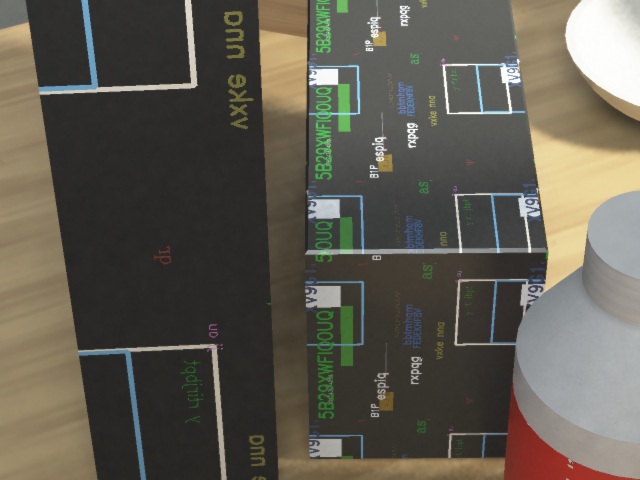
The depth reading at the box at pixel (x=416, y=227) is seventeen inches.
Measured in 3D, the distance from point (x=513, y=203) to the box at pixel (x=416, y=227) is one inch.
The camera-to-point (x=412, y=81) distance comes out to eighteen inches.
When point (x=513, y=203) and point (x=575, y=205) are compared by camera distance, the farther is point (x=575, y=205).
